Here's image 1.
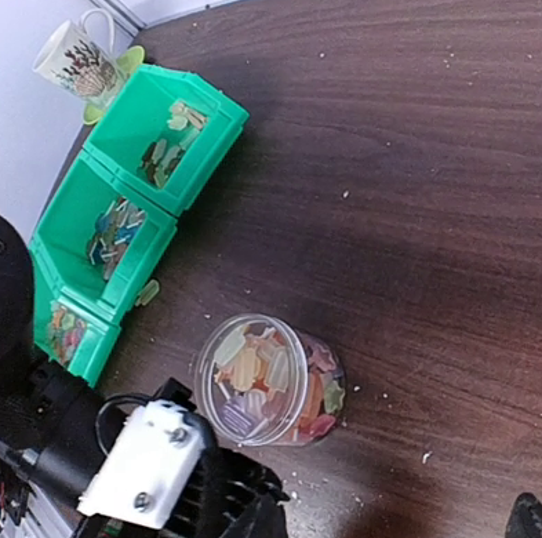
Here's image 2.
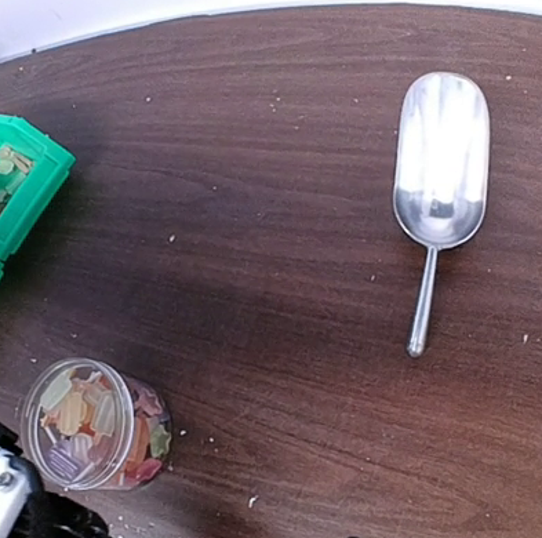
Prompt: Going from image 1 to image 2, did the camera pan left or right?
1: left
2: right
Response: 2: right

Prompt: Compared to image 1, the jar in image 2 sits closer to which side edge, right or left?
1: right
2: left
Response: 2: left

